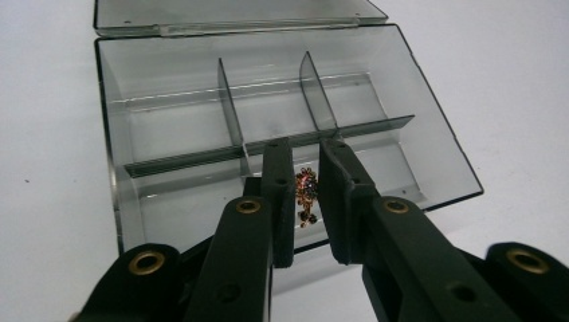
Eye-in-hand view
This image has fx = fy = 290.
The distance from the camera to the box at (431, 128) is 18 cm.
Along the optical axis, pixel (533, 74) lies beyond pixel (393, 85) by 8 cm.
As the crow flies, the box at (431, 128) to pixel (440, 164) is 2 cm.
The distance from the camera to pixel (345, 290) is 17 cm.
